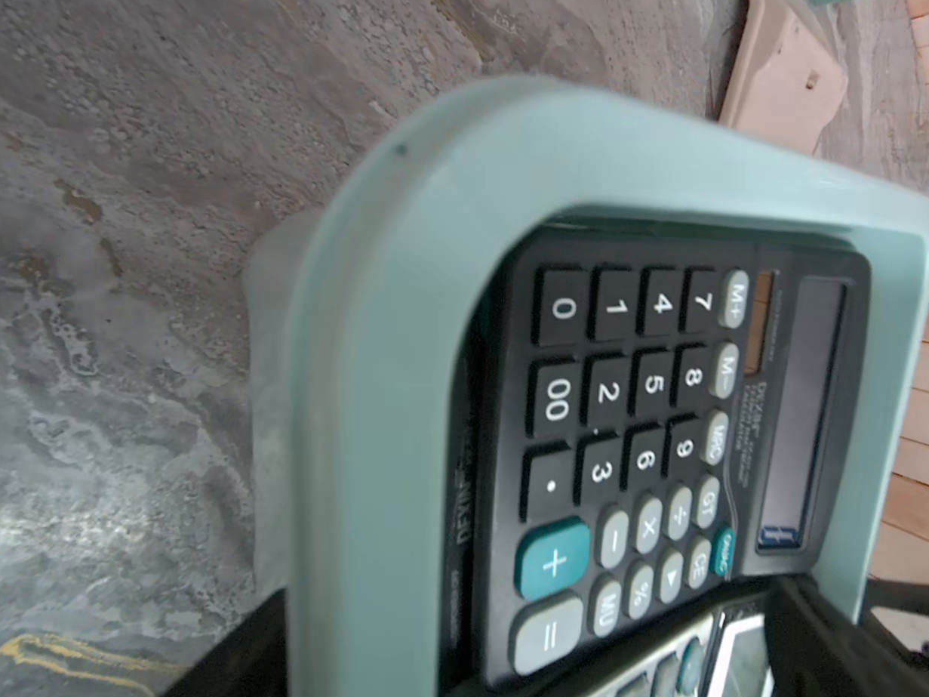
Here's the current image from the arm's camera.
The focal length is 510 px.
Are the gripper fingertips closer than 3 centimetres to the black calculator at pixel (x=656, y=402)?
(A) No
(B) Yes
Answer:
(A)
